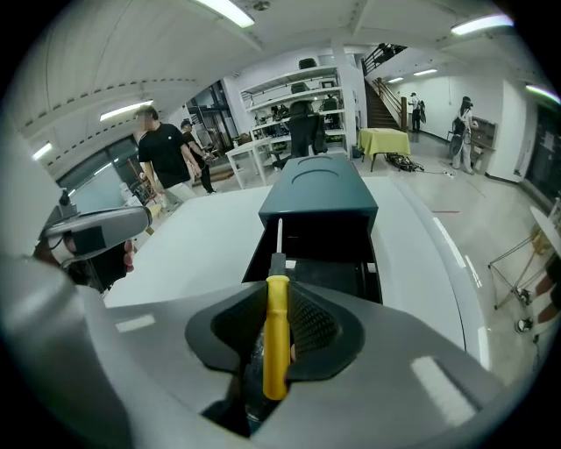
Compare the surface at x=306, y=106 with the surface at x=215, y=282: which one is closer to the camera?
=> the surface at x=215, y=282
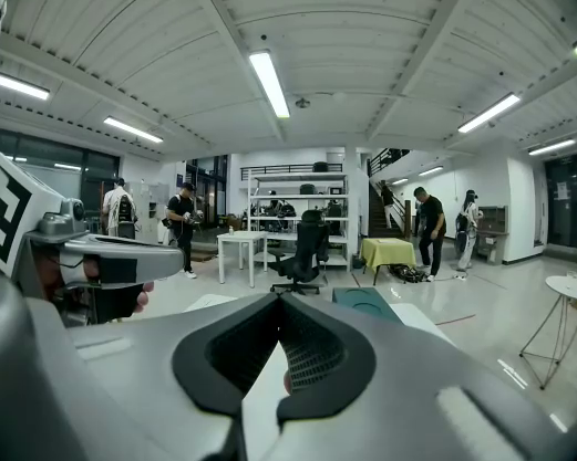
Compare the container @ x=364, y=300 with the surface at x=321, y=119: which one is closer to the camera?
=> the container @ x=364, y=300
